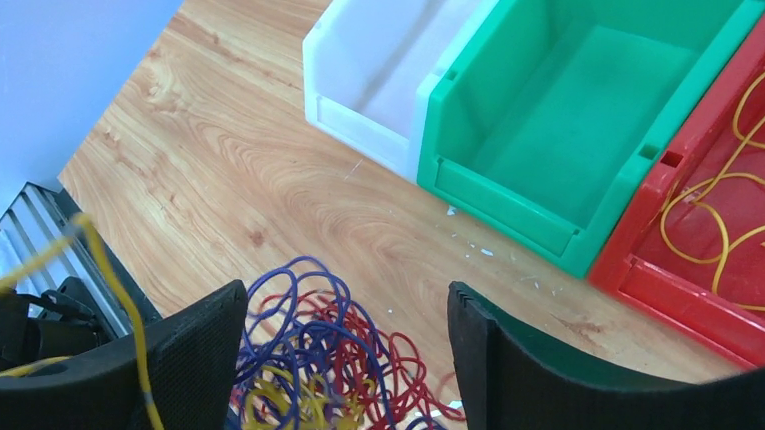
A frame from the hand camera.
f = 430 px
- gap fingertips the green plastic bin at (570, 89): 245 millimetres
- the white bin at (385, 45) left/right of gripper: Right
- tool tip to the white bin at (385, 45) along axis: 290 millimetres
